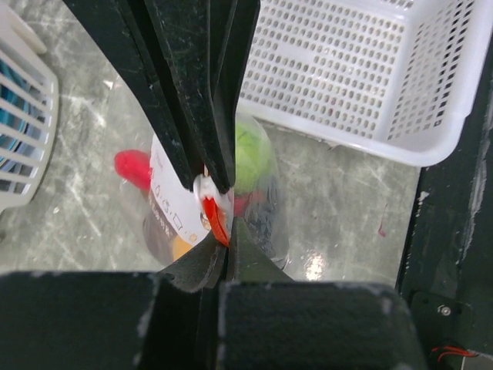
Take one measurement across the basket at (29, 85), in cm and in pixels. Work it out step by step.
Physical span ~ 20.9 cm
Edges: (29, 28), (29, 201)
Span in the image = 201 - 28 = 173 px
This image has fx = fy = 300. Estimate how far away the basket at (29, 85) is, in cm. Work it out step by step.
Distance from the camera = focal length * physical span / span in the image = 300 * 20.9 / 173 = 36.2 cm
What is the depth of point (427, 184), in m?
0.376
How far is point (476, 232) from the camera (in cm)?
36.5
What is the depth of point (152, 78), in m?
0.086
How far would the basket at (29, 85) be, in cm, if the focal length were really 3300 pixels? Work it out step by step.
Distance from the camera = focal length * physical span / span in the image = 3300 * 20.9 / 173 = 398.7 cm
